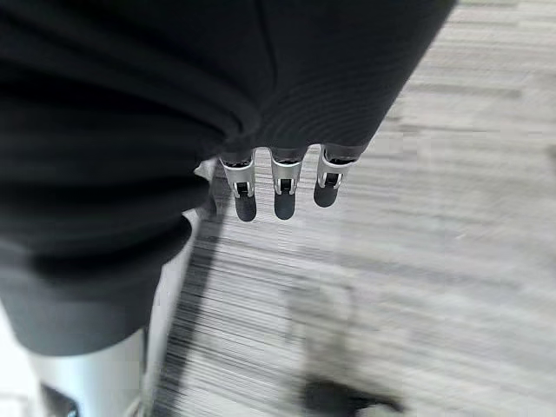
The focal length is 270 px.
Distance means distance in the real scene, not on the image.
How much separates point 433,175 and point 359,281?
0.882 feet

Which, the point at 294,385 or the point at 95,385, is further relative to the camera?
the point at 294,385

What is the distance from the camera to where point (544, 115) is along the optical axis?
53.0 centimetres

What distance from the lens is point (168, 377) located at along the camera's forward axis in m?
0.689

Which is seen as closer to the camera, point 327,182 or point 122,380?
point 122,380

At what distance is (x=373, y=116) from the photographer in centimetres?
8.7

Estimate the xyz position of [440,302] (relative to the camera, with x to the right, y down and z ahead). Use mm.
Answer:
(344, 158, 537)

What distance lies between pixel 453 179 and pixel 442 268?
7.11 inches

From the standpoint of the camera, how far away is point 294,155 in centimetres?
13.4

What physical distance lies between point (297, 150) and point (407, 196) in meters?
0.536

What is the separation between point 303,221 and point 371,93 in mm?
567

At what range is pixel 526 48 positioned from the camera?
55.0cm

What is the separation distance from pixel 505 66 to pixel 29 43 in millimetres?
803

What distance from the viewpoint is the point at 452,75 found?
586mm

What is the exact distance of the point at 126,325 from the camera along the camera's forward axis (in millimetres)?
70

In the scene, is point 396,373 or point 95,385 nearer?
point 95,385

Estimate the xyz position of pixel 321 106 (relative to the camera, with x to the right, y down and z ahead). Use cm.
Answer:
(1.6, -3.2, 7.6)

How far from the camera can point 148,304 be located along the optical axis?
0.075 m

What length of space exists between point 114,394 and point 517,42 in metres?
0.855

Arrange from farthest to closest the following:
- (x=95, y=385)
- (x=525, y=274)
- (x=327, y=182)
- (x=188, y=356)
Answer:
(x=188, y=356) > (x=525, y=274) > (x=327, y=182) > (x=95, y=385)

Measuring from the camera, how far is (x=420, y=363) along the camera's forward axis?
53.4cm

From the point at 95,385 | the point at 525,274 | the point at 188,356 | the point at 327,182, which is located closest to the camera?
the point at 95,385

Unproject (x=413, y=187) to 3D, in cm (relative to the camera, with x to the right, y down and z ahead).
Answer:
(31.1, -7.2, 57.6)
